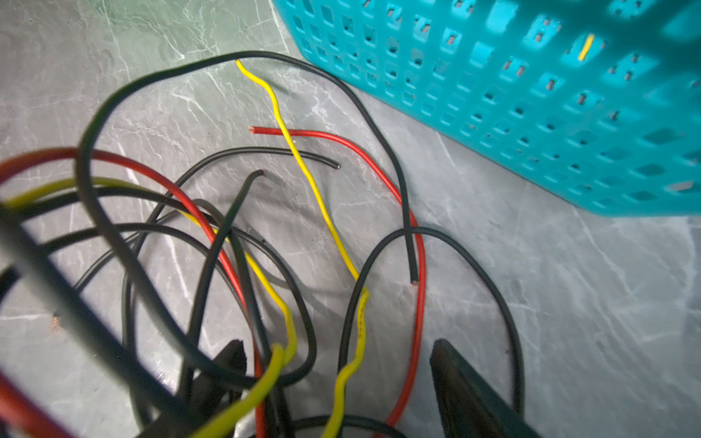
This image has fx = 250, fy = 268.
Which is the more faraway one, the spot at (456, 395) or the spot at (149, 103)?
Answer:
the spot at (149, 103)
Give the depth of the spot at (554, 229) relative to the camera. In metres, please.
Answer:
0.123 meters
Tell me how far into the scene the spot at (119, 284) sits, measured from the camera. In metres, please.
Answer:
0.121 meters
